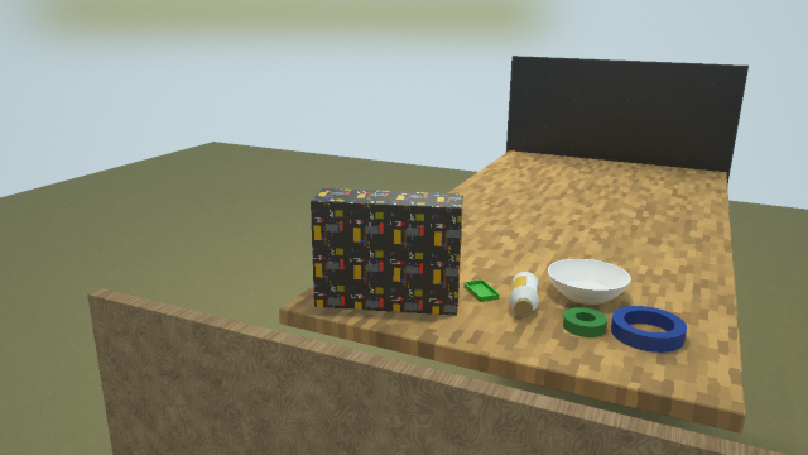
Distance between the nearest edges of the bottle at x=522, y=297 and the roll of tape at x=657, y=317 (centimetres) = 11.9 cm
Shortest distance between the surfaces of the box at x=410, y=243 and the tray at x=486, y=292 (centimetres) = 2.4 cm
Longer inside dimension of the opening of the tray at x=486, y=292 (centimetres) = 6.6 cm
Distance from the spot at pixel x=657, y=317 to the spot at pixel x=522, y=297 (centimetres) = 21.9 cm
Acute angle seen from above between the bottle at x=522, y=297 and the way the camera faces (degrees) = 12 deg
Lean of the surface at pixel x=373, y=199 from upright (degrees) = 88 deg
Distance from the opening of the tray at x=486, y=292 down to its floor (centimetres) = 0.8 cm
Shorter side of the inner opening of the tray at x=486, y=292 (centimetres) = 3.5 cm
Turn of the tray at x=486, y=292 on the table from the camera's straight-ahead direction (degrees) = 21 deg
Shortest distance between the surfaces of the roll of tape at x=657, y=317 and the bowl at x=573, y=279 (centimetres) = 3.5 cm
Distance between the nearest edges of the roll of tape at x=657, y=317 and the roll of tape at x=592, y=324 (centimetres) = 0.8 cm
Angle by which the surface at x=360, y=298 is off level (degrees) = 90 deg
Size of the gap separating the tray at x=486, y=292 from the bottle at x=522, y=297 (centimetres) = 2.2 cm
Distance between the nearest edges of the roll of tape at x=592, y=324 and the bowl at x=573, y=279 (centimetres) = 3.0 cm
